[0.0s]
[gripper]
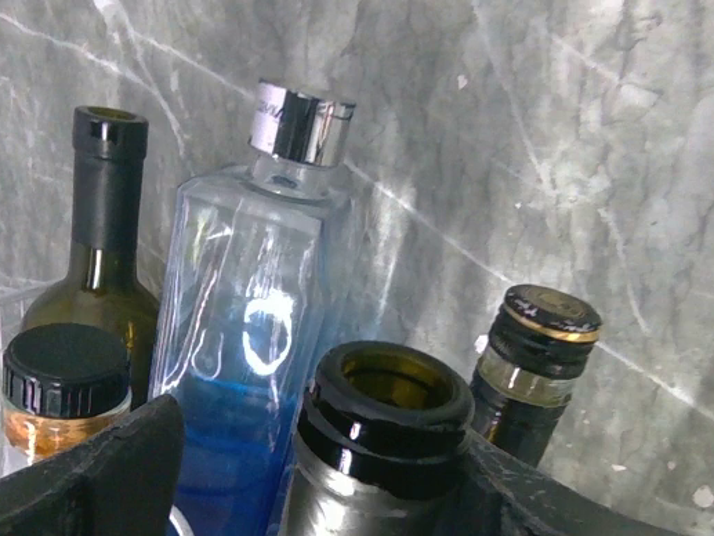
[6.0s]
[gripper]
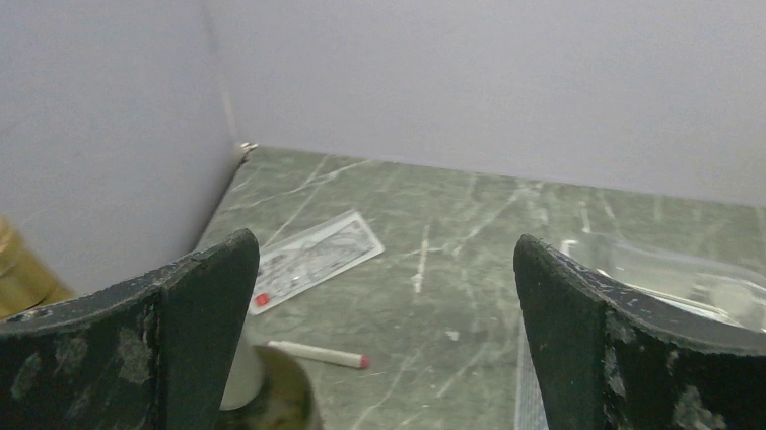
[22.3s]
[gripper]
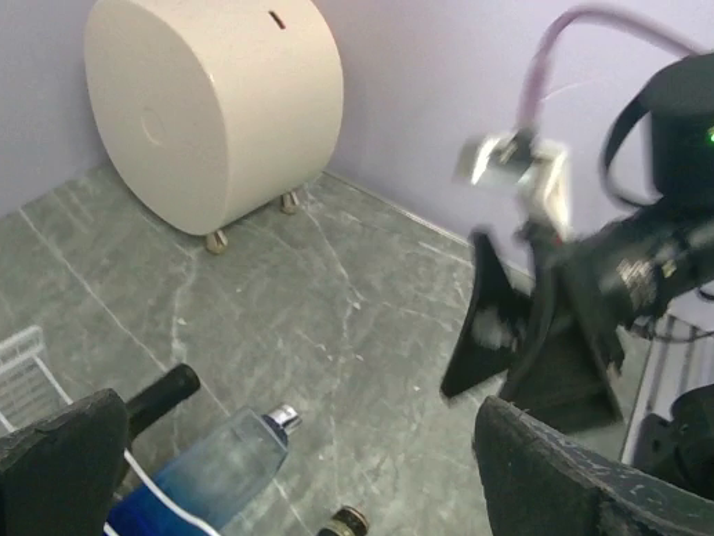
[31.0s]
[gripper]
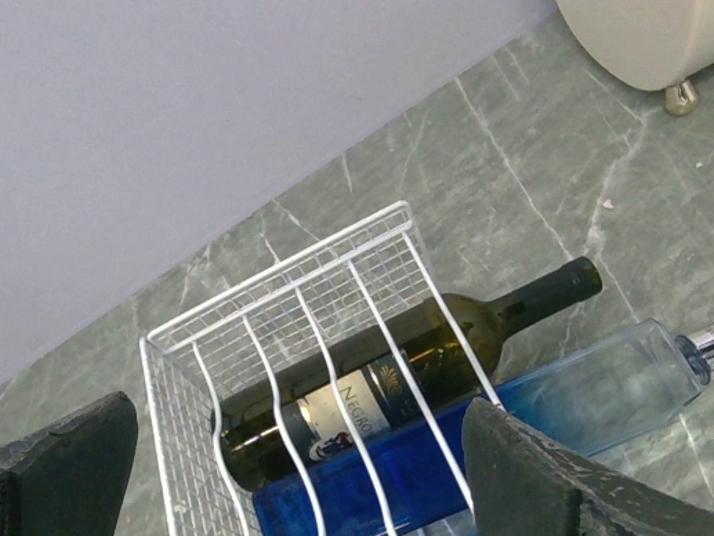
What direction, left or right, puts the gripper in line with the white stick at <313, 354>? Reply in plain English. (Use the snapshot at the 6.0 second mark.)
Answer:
To grasp the white stick at <313, 354>, the jaws have to slide left.
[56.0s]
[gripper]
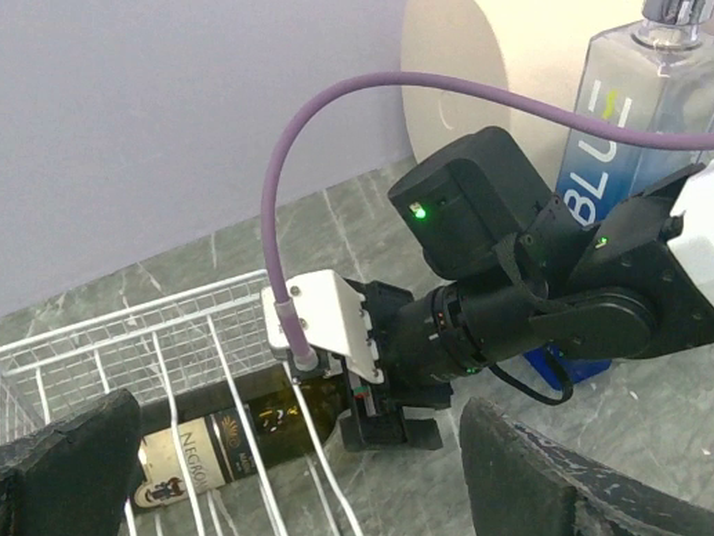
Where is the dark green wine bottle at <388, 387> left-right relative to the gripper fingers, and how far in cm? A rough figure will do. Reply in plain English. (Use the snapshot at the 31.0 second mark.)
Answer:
Taken left-right from the claw, the dark green wine bottle at <388, 387> is located 5 cm to the right.
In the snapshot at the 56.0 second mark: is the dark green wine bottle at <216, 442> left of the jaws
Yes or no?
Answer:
Yes.
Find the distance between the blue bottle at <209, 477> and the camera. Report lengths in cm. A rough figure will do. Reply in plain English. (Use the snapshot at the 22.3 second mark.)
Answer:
The estimated depth of the blue bottle at <209, 477> from the camera is 44 cm.
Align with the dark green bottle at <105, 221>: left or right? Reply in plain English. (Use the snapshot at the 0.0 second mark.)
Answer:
To reach the dark green bottle at <105, 221>, the hand has to go left.
